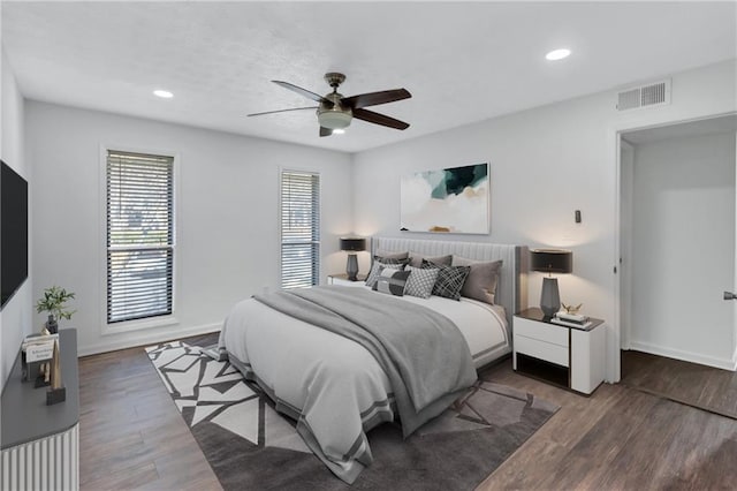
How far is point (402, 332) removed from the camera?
271 centimetres

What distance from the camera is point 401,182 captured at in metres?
5.37

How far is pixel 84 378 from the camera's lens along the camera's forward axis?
3.37 meters

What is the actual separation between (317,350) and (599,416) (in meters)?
2.17

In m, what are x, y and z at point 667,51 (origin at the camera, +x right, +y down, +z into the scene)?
(2.14, -1.39, 2.59)

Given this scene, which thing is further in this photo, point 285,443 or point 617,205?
point 617,205

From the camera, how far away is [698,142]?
11.8 ft

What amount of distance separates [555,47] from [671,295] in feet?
9.79

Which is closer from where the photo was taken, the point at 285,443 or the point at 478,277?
the point at 285,443

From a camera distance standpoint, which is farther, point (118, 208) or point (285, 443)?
point (118, 208)

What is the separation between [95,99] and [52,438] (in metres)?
3.29

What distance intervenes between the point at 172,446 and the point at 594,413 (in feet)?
9.96

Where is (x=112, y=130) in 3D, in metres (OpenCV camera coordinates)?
(-2.86, -1.28, 4.04)

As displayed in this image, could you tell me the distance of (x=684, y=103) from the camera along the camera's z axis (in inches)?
115

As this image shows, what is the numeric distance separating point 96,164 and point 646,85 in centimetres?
543

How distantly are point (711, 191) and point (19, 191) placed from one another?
18.7 ft

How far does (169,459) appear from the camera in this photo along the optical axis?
7.32 feet

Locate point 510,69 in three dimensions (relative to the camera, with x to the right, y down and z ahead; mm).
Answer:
(1141, -1409, 2904)

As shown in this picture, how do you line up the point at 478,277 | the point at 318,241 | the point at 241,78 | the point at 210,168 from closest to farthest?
the point at 241,78
the point at 478,277
the point at 210,168
the point at 318,241

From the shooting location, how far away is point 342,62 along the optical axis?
2.74m

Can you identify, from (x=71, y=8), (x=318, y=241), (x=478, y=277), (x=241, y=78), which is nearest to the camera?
(x=71, y=8)

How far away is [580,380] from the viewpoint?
3076 millimetres

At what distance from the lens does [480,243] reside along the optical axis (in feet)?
14.1
